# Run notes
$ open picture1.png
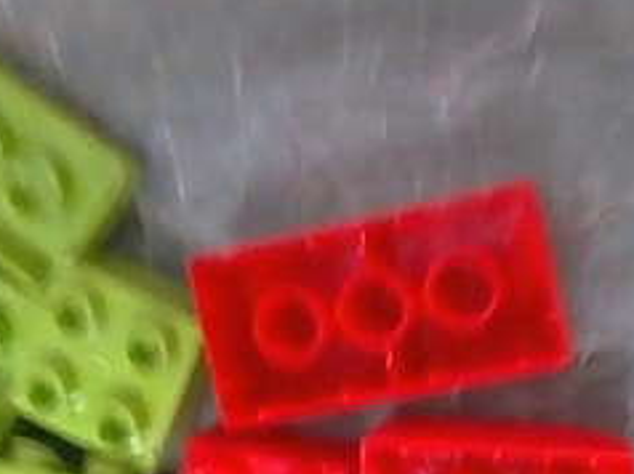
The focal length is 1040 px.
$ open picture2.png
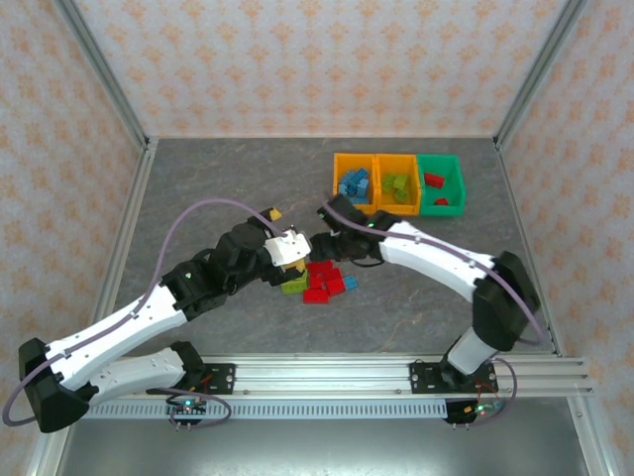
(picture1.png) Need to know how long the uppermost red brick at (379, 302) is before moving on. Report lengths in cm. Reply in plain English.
About 6.4 cm.
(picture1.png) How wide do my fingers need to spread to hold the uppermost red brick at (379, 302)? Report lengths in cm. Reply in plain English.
The uppermost red brick at (379, 302): about 3.3 cm.
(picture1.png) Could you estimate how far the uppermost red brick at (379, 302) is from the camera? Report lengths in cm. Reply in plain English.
Around 18.6 cm.
